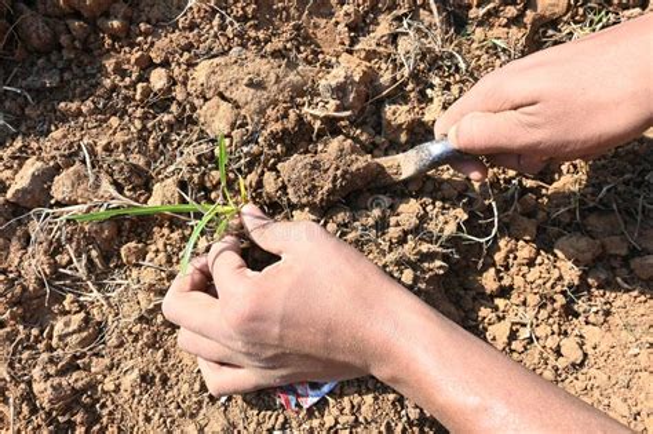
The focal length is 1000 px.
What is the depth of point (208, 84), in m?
0.650
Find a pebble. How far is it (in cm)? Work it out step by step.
Pixel: (32, 185)
Edge pixels: (21, 205), (43, 163)
Apparent size = sqrt((43 - 21)**2 + (205 - 163)**2) = 47 px
Actual size ~ 3.1 cm
Depth = focal length * actual size / apparent size = 1000 * 3.1 / 47 = 66.0 cm
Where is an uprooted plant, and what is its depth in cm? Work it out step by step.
Pixel: (208, 211)
Edge pixels: (65, 218), (247, 196)
Apparent size = sqrt((247 - 65)**2 + (218 - 196)**2) = 183 px
Actual size ~ 11.3 cm
Depth = focal length * actual size / apparent size = 1000 * 11.3 / 183 = 61.7 cm
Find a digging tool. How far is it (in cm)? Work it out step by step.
Pixel: (418, 161)
Edge pixels: (375, 182), (475, 157)
Apparent size = sqrt((475 - 375)**2 + (182 - 157)**2) = 103 px
Actual size ~ 6.5 cm
Depth = focal length * actual size / apparent size = 1000 * 6.5 / 103 = 63.1 cm
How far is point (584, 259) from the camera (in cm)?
65.3
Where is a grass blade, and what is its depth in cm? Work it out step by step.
Pixel: (148, 211)
Edge pixels: (65, 218), (233, 207)
Apparent size = sqrt((233 - 65)**2 + (218 - 207)**2) = 168 px
Actual size ~ 10.1 cm
Depth = focal length * actual size / apparent size = 1000 * 10.1 / 168 = 60.1 cm
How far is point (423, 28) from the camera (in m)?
0.676
